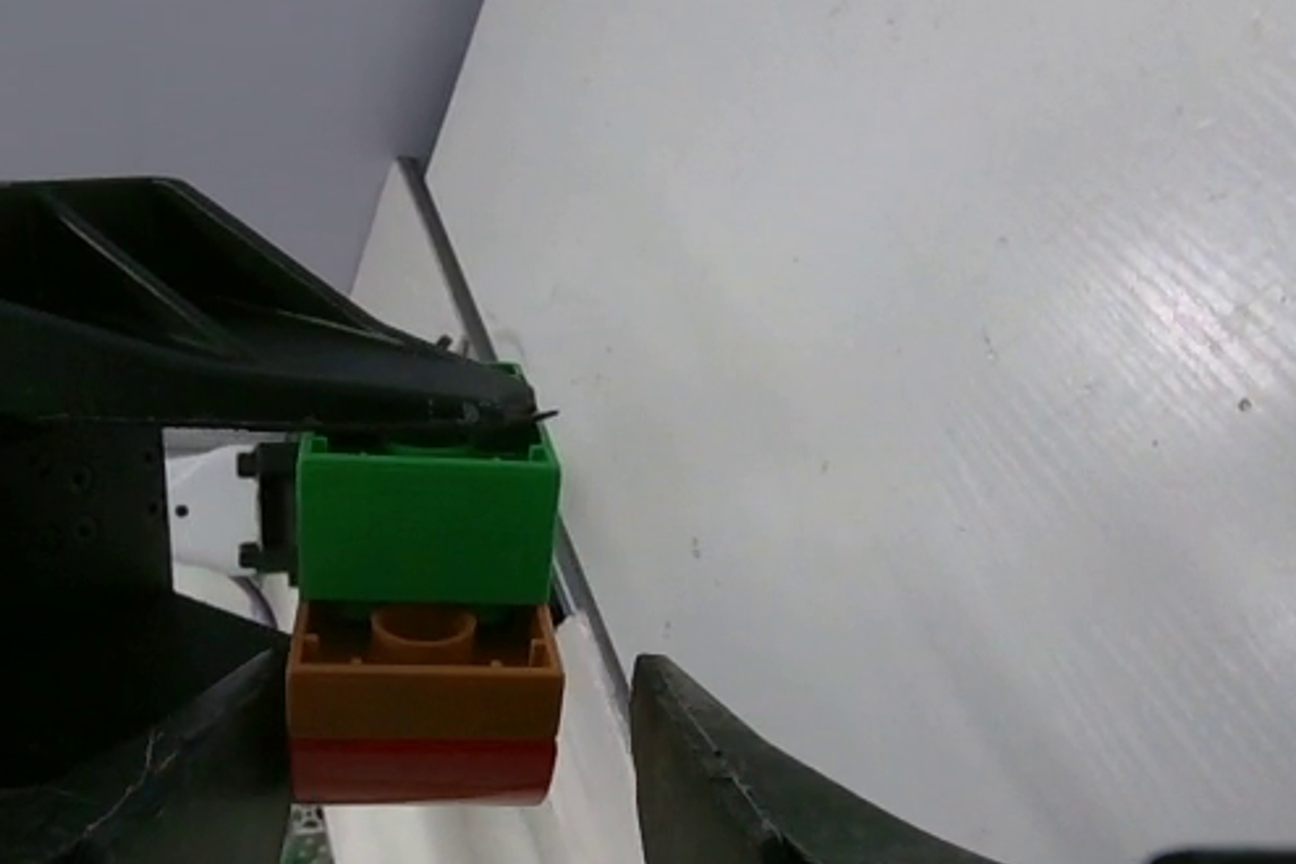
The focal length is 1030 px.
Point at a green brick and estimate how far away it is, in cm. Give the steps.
Pixel: (401, 522)
Edges: (299, 524), (556, 515)
Apparent span = √((556 − 299)² + (524 − 515)²) = 257 px
Real span ≈ 3.2 cm
Depth = focal length × real span ÷ apparent span = 1030 × 3.2 ÷ 257 = 12.8 cm
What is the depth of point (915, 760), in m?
0.34
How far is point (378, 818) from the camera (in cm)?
84.5
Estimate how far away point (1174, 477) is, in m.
0.26
